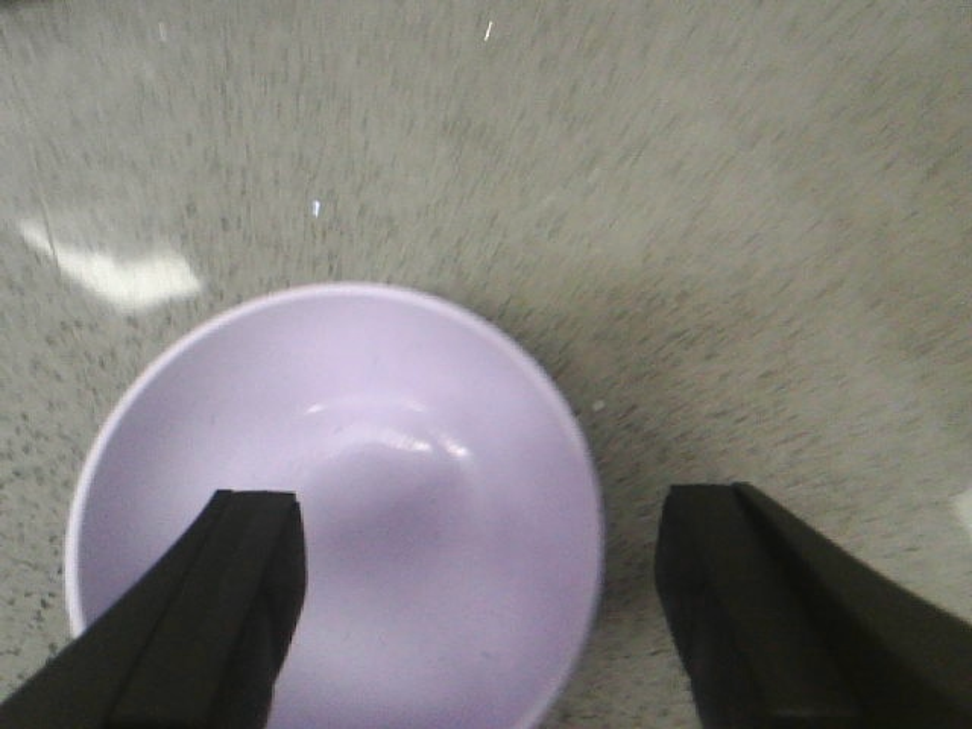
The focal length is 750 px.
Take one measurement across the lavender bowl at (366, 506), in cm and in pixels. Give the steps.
True size ≈ 13.4 cm
Edge pixels: (72, 506), (599, 506)
Size in pixels = 599 − 72 = 527 px
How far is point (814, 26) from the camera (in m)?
0.364
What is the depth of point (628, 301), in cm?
29.3
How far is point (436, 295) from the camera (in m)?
0.285
